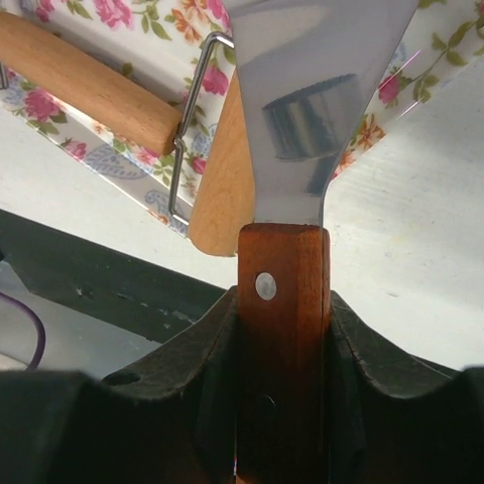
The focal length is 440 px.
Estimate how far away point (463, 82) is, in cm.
15.4
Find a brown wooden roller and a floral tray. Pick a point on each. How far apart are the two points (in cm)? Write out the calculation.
Brown wooden roller: at (49, 61), depth ≈ 18.6 cm
Floral tray: at (141, 35), depth ≈ 18.3 cm
Difference across the image ≈ 4.2 cm
Depth difference = 18.6 − 18.3 = 0.3 cm
Straight-line distance = √(difference across the image² + depth difference²) = √(4.2² + 0.3²) = 4.2 cm
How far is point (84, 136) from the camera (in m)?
0.240
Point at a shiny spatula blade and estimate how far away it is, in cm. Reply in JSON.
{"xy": [317, 45], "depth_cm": 10.9}
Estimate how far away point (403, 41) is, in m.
0.149
